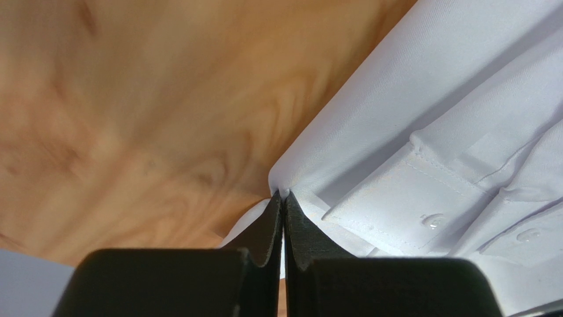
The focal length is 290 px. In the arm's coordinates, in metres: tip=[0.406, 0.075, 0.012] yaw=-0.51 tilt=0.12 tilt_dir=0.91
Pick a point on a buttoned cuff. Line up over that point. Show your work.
Buttoned cuff: pixel (403, 198)
Going straight down, the gripper lands at: (284, 194)
Gap right in the image ≈ 0.060 m
Gap up in the image ≈ 0.004 m
Image right, in the arm's axes = (cos(yaw), sin(yaw)) = (cos(-0.51), sin(-0.51)) = (0.873, -0.488)
Image up, in the arm's axes = (-sin(yaw), cos(yaw)) = (0.488, 0.873)
Move = gap right × image right + gap up × image up = 0.060 × (0.873, -0.488) + 0.004 × (0.488, 0.873) = (0.054, -0.026) m
Target = tip + move = (0.406, 0.075) + (0.054, -0.026) = (0.460, 0.049) m
Length of the move = √(0.054² + (-0.026)²) = 0.060 m
Lined up to begin with (within 0.02 m)? 0.060 ≥ 0.02, so no
